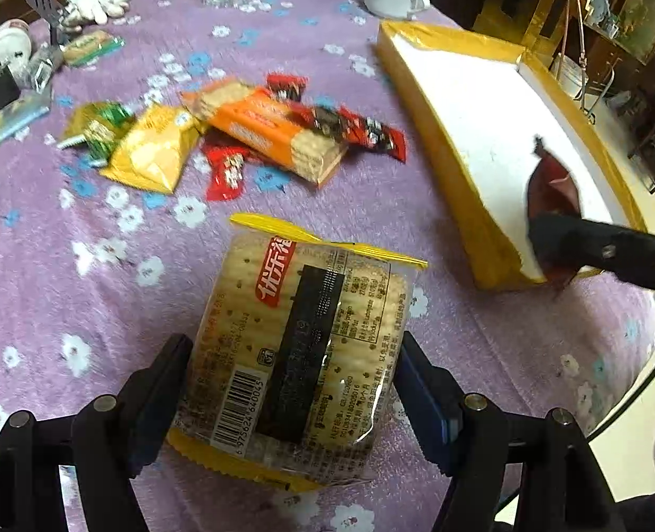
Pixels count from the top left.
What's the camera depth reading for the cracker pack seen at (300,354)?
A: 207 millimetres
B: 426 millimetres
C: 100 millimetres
C
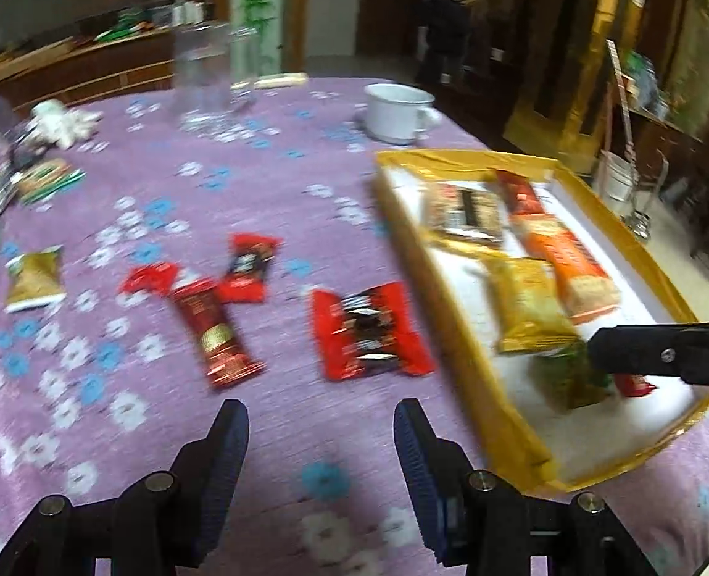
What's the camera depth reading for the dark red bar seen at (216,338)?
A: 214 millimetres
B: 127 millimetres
A
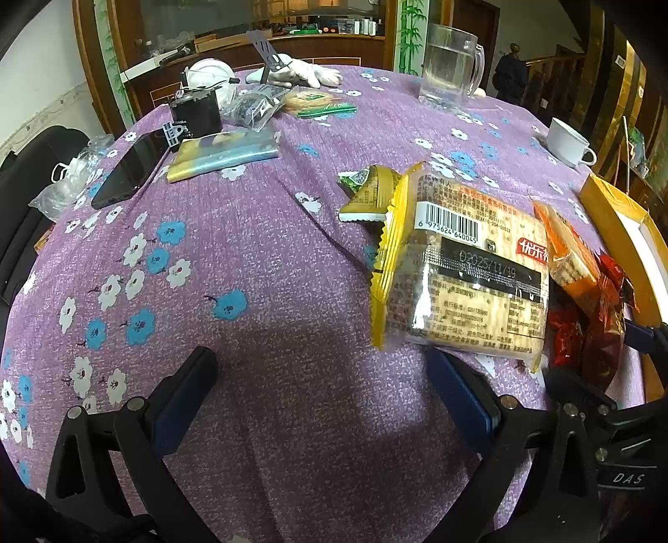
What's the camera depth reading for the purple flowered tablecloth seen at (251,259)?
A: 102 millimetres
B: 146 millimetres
B
